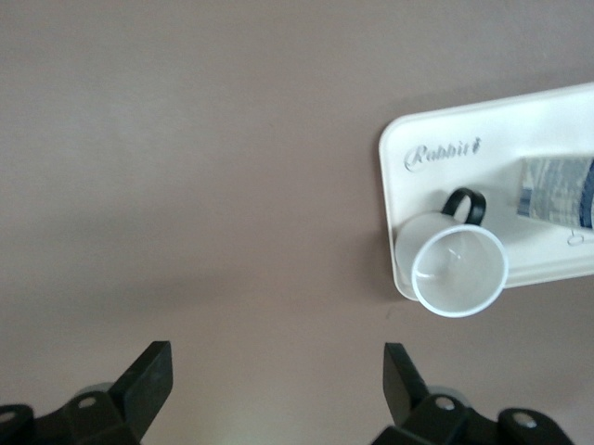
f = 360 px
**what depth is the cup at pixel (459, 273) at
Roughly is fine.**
42 centimetres

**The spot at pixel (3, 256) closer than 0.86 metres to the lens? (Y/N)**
Y

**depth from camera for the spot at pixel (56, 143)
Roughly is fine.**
40 centimetres

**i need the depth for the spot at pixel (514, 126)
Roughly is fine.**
40 centimetres

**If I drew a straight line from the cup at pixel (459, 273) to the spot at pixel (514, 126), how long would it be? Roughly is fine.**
18 centimetres

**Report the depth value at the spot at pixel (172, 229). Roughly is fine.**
43 centimetres

